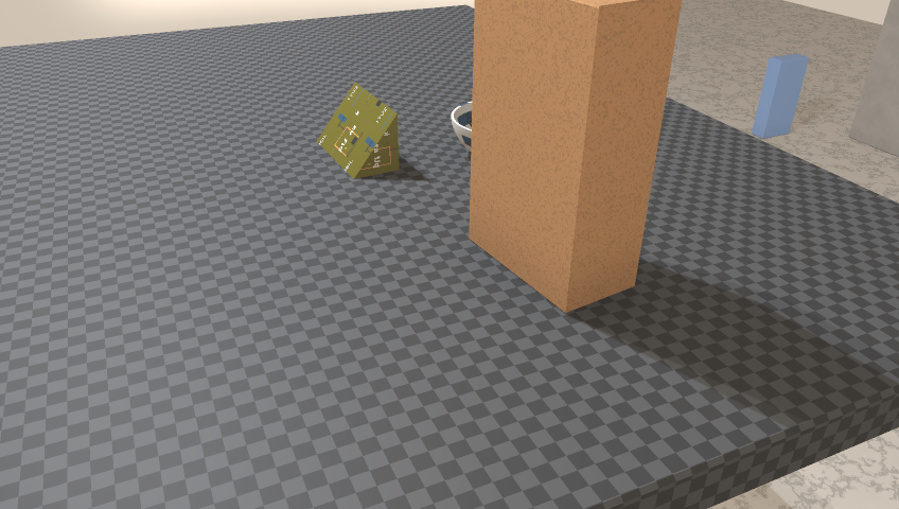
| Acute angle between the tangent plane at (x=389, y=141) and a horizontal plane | 90 deg |
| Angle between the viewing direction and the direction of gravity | 59 deg |
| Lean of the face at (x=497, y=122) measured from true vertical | 0 deg |
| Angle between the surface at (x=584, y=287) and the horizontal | 90 deg |
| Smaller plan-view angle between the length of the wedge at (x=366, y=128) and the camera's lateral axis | 62 deg |
